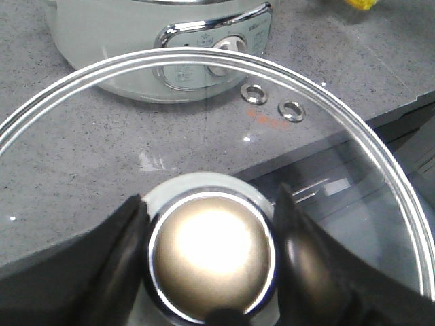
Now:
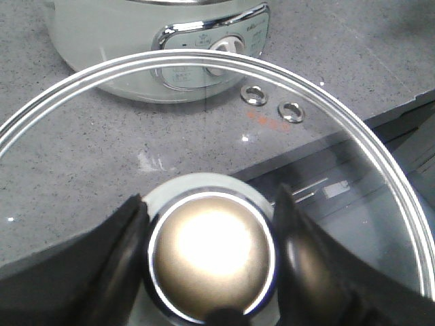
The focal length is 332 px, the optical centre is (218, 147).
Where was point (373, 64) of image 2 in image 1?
[375, 64]
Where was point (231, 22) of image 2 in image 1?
[233, 22]
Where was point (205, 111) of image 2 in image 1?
[206, 110]
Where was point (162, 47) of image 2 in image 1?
[163, 46]
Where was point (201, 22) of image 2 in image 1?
[203, 22]
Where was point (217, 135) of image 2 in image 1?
[219, 135]
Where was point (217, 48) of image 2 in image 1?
[219, 47]
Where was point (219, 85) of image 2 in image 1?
[221, 85]
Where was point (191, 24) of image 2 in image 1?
[193, 24]
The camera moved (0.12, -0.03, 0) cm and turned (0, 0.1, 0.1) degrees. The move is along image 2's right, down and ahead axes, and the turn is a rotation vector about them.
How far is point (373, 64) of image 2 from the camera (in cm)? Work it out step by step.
In image 1: (375, 64)
Lens distortion: small
Corrected for the turn = (375, 64) rotated by (0, -0.1, -0.1) degrees = (374, 64)
Parallax in x = 374 - 373 = 1 px, too small to triangulate
Estimated depth ≈ 45.7 cm
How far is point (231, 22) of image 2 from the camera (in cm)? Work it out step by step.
In image 1: (233, 22)
Lens distortion: small
Corrected for the turn = (233, 22) rotated by (0, -0.1, -0.1) degrees = (232, 22)
Parallax in x = 232 - 231 = 1 px, too small to triangulate
Estimated depth ≈ 28.3 cm
